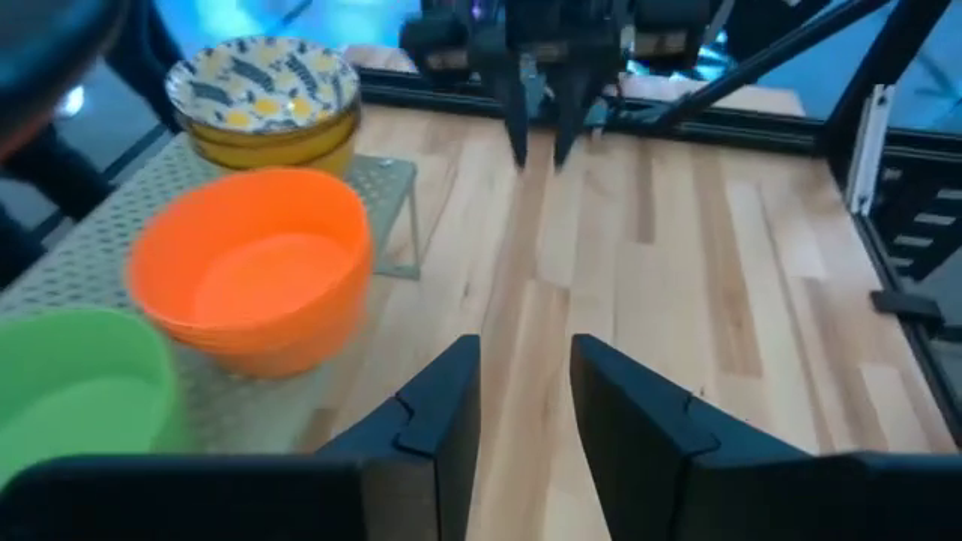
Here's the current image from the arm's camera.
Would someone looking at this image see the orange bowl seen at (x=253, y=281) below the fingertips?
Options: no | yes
no
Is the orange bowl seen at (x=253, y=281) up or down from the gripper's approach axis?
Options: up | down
down
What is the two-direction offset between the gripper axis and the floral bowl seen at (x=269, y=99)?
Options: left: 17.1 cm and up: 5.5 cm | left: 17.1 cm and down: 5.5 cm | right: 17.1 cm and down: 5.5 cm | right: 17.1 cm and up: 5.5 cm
left: 17.1 cm and up: 5.5 cm
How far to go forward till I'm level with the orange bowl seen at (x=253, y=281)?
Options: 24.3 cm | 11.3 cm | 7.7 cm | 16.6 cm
16.6 cm
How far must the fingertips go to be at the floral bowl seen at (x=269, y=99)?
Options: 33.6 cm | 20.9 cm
33.6 cm
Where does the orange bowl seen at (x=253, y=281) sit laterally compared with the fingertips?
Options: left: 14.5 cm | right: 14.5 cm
left: 14.5 cm
